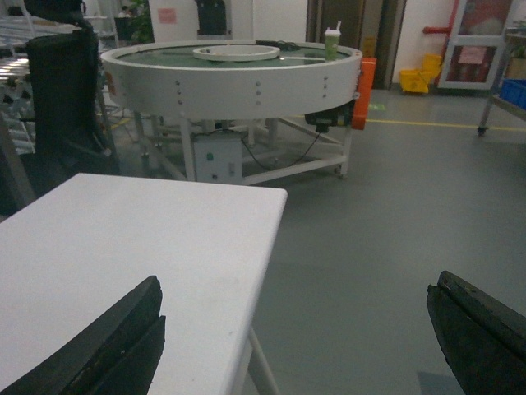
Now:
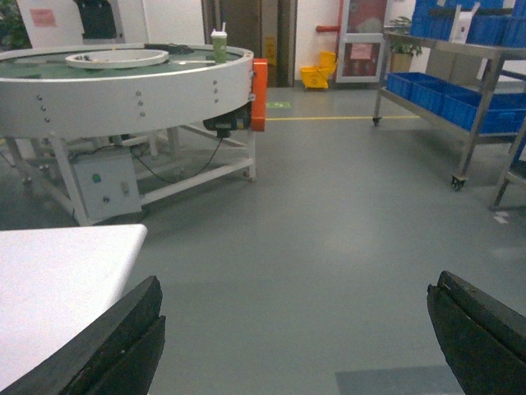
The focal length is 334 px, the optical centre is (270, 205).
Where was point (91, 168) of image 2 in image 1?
[207, 147]
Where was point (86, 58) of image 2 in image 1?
[208, 51]
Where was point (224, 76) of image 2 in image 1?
[334, 73]
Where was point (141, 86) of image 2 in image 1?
[261, 78]
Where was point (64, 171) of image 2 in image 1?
[186, 147]
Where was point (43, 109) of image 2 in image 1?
[178, 92]
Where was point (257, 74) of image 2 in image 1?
[364, 73]
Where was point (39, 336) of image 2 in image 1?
[222, 256]
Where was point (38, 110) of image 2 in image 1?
[174, 93]
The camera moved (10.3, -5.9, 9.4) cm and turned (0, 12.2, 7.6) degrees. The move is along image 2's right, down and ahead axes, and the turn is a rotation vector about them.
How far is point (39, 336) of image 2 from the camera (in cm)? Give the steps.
Match in image 1: (222, 256)
Lens distortion: small
Without the rotation = (222, 256) rotated by (0, -12.2, -7.6) degrees = (154, 270)
Disparity in x = 154 - 39 = 115 px
Pixels from centre = 154 - 270 = -116 px
Depth = (focal length * move right - pixels from centre * move ahead) / disparity = (334 * 10.3 - (-116) * 9.4) / 115 = (3440.2 - (-1090.4)) / 115 = 4530.6 / 115 = 39.4 cm
